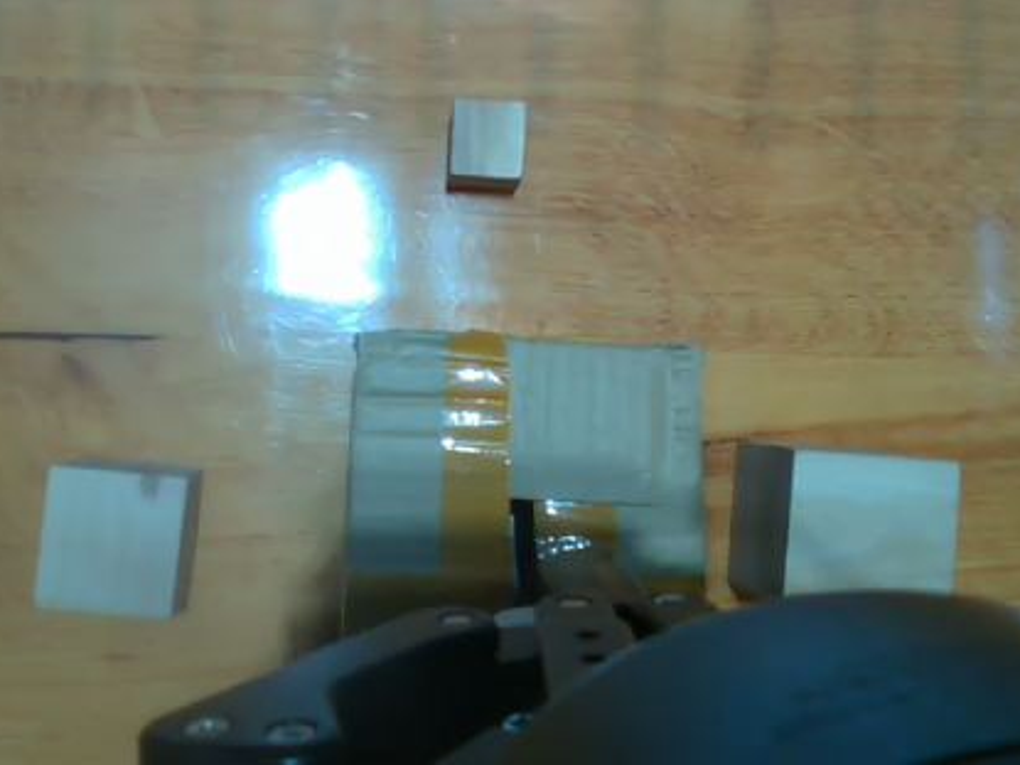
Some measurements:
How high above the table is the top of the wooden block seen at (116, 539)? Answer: Its top is 4.8 cm up.
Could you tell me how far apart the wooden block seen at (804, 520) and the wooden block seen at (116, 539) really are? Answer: About 24.7 cm, straight-line.
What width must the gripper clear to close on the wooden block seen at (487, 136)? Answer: It's about 2.7 cm across.
